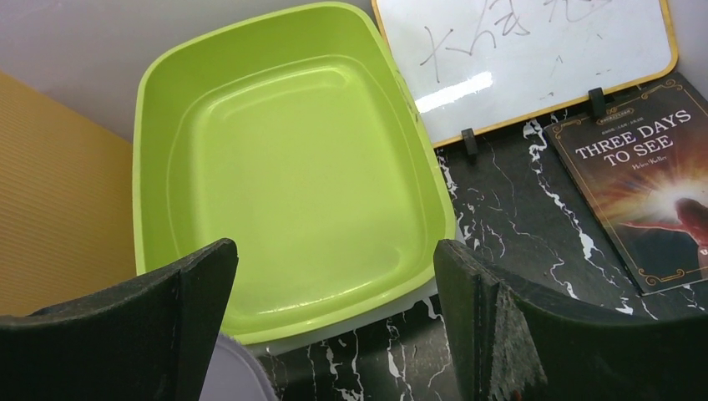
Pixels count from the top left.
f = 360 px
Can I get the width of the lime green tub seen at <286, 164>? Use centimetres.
~28.1 cm
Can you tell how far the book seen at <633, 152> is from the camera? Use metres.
~0.389 m
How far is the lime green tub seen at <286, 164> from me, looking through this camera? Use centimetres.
~43.4 cm
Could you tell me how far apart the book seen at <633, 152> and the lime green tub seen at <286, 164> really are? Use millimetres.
~387 mm
